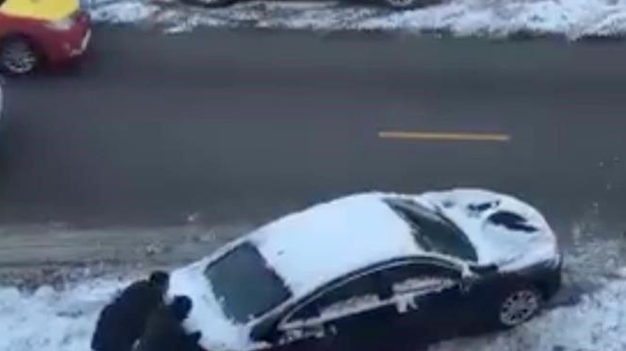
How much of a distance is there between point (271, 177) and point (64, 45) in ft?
10.5

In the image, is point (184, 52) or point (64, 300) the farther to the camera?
point (184, 52)

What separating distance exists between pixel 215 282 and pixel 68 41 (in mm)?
5754

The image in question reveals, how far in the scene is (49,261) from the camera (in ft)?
60.5

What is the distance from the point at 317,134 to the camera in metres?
20.2

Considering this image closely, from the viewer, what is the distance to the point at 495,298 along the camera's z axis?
1668 cm

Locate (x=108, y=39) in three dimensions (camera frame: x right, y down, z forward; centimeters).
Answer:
(-229, -152, 2228)

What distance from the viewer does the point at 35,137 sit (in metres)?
20.3

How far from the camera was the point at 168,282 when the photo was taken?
53.3 feet

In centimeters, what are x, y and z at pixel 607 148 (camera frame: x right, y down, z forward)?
(297, -27, 1989)

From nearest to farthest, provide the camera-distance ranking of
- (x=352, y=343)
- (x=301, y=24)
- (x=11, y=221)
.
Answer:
(x=352, y=343), (x=11, y=221), (x=301, y=24)

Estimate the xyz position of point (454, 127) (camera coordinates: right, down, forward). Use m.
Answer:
(1.45, -0.49, 20.23)

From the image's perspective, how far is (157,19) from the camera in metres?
22.7

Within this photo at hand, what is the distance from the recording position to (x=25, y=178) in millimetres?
19586

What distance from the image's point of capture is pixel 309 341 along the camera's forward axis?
1589 centimetres

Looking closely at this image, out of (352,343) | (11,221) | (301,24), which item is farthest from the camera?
(301,24)

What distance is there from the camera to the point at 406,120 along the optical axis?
66.8ft

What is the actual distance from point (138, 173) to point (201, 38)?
312cm

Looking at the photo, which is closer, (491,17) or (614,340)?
(614,340)

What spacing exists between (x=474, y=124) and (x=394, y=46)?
214 centimetres

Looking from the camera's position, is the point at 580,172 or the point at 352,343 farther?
the point at 580,172

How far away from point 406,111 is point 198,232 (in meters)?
2.97

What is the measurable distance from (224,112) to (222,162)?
38.6 inches
